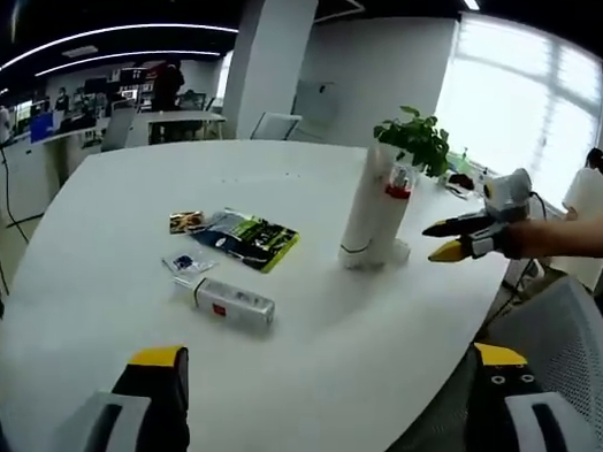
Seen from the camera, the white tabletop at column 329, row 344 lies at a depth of twenty-three centimetres.
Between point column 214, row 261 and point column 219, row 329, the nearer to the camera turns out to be point column 219, row 329.
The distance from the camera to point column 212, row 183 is fifty-seven centimetres.
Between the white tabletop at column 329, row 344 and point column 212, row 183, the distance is forty-eight centimetres.
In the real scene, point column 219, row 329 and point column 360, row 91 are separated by three hundred twenty-seven centimetres, point to point.
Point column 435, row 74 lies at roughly one hundred ninety-nine centimetres from the camera.
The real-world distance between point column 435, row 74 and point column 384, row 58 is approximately seventy-three centimetres.
